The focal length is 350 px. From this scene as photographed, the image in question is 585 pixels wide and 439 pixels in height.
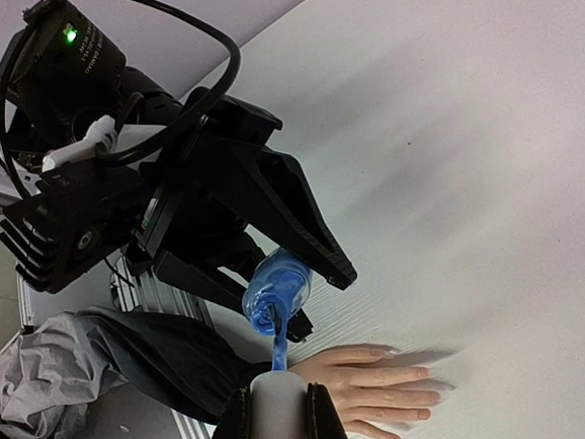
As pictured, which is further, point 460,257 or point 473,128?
point 473,128

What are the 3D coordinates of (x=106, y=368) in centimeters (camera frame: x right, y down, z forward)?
(-26.8, 21.6, 42.3)

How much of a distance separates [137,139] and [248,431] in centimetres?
11.9

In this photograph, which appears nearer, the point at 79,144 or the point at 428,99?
the point at 79,144

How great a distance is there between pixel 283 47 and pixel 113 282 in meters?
0.486

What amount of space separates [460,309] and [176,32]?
1.850ft

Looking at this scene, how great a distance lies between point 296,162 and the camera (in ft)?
0.624

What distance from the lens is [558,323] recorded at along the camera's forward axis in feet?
0.873

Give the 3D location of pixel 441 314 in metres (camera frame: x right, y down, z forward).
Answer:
(0.153, 0.096, 0.324)

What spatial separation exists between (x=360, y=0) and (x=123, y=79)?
1.483 feet

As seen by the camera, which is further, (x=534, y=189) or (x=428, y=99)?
(x=428, y=99)

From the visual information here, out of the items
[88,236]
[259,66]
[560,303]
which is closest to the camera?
[88,236]

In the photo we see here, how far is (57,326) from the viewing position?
1.663 ft

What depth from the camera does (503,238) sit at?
1.029 feet

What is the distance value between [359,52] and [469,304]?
35.7cm

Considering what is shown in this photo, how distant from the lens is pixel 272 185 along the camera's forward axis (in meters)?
0.181

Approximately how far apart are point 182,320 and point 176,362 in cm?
6.1

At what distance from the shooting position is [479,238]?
326 millimetres

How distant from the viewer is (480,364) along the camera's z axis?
11.52 inches

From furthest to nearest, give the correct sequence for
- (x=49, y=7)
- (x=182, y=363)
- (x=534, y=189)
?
(x=182, y=363), (x=534, y=189), (x=49, y=7)

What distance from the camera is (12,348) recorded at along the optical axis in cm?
47.0

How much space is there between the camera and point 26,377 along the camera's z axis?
43.1 centimetres

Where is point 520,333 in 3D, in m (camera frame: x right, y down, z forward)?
(0.227, 0.110, 0.282)
